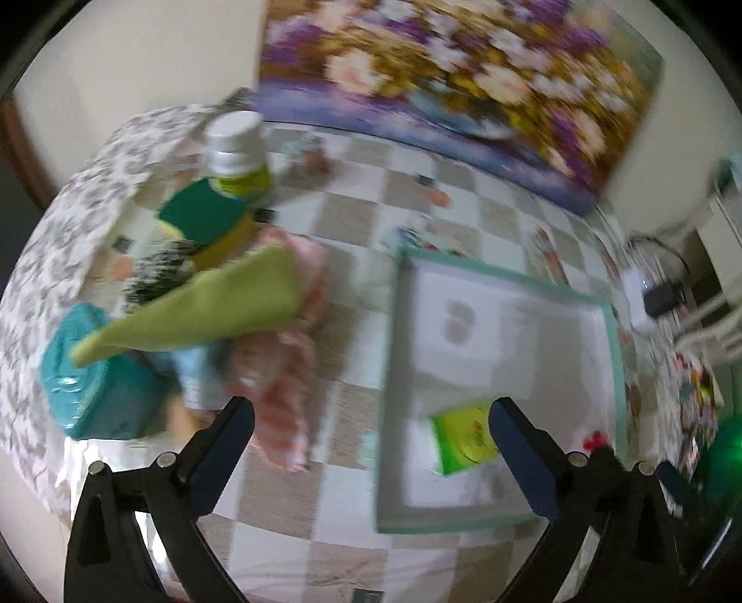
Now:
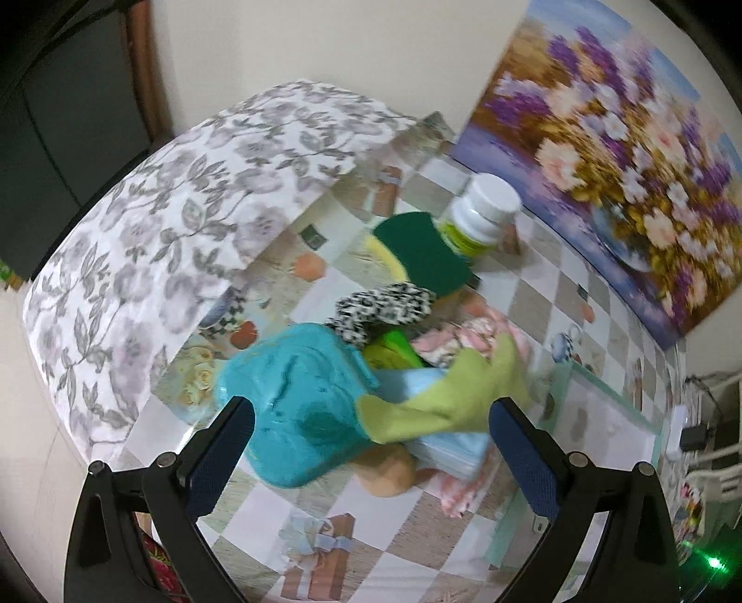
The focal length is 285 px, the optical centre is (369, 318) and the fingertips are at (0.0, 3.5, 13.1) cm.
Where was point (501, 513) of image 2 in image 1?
[369, 458]
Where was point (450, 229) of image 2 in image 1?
[219, 180]
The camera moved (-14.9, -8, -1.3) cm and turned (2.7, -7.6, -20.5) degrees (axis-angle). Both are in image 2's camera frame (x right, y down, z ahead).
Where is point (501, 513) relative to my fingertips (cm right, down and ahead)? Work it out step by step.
Match in image 1: (369, 458)
Lens distortion: too large to triangulate
Depth ≈ 21.6 cm
Right of the camera ≈ 13.4 cm
Down from the camera ≈ 19.7 cm
From the fingertips = (right, down, depth) - fingertips = (13.4, 19.7, 21.6) - (0.0, 3.5, 13.1) = (13.4, 16.2, 8.5) cm
If I closed now, would that point be between the fingertips? no
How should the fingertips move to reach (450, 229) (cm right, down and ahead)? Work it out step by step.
Match in image 1: (219, 180)
Lens distortion: too large to triangulate
Depth ≈ 27.0 cm
Right of the camera ≈ 8.2 cm
Down from the camera ≈ -9.0 cm
From the fingertips = (right, down, depth) - fingertips = (8.2, -9.0, 27.0) - (0.0, 3.5, 13.1) = (8.2, -12.5, 13.9) cm
If I closed now, would that point be between the fingertips? no
